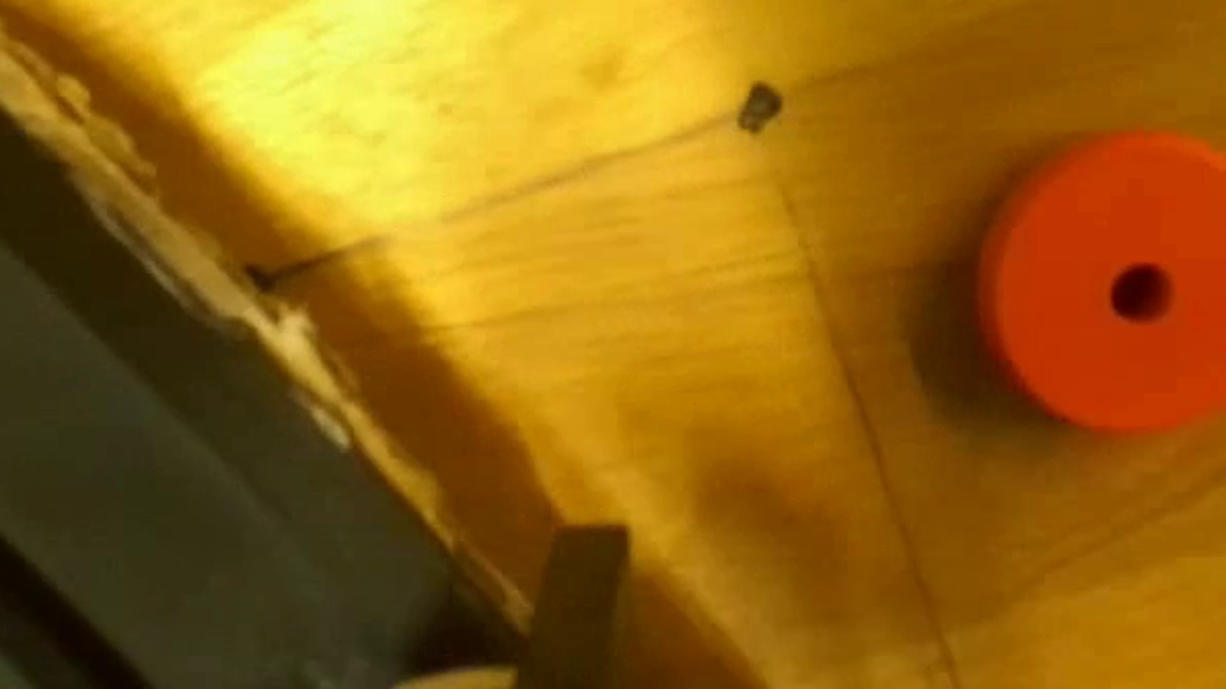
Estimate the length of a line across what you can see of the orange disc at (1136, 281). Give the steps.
Actual size ≈ 3.6 cm
Edge pixels: (1136, 134), (1136, 430)
Apparent size = 430 − 134 = 296 px
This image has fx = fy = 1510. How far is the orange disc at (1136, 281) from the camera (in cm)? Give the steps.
Depth = focal length × actual size / apparent size = 1510 × 3.6 / 296 = 18.4 cm
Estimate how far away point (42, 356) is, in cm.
15.0
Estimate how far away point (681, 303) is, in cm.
19.1
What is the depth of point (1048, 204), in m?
0.173
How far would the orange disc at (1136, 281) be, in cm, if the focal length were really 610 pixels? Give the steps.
Depth = focal length × actual size / apparent size = 610 × 3.6 / 296 = 7.4 cm
